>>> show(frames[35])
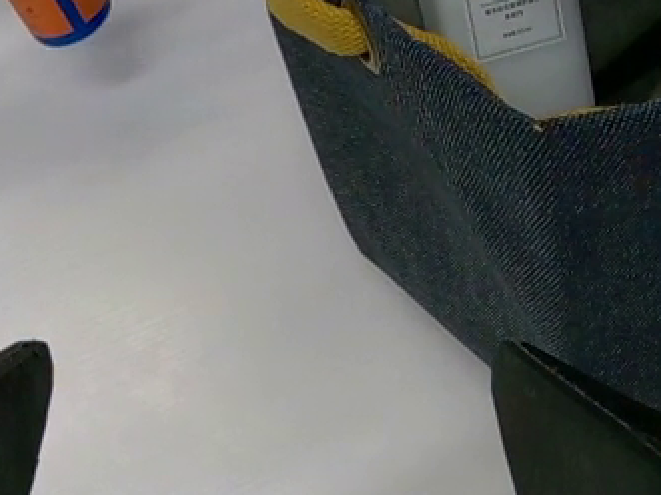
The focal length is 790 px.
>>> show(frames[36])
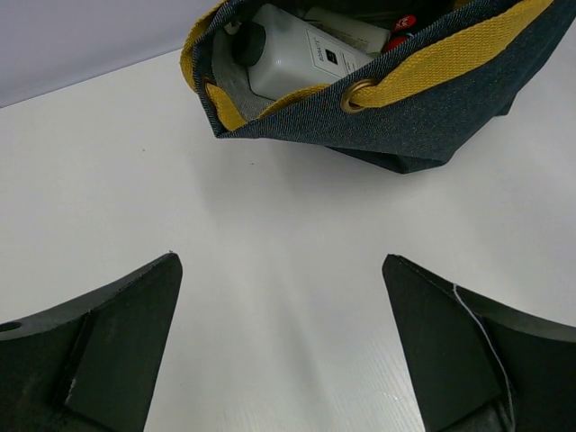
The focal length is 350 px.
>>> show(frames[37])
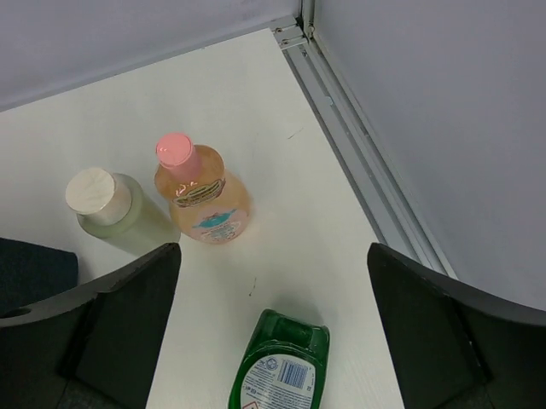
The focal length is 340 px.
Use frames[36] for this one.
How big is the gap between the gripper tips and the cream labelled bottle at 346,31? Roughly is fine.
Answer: The fingertips are 411 millimetres from the cream labelled bottle at 346,31.
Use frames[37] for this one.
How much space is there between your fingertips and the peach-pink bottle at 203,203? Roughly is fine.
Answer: Approximately 169 millimetres.
